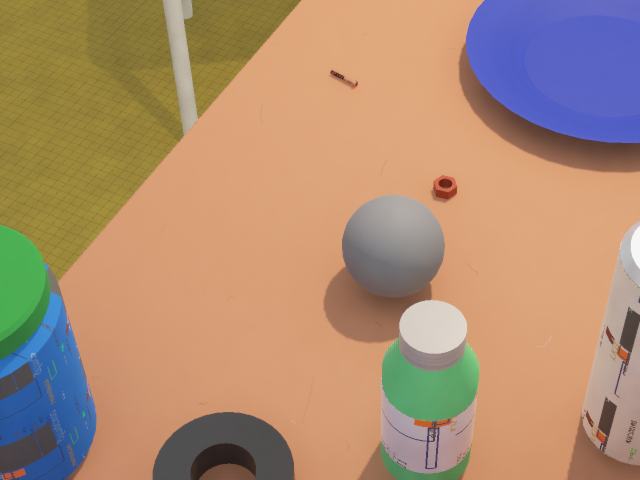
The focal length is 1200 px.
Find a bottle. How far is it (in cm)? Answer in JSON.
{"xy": [429, 395], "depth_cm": 53.8}
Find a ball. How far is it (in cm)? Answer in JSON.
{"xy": [393, 246], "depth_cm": 63.4}
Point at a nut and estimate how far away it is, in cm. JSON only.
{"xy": [445, 183], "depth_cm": 73.0}
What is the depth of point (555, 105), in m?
0.769
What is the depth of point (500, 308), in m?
0.667
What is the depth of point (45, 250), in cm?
196.1
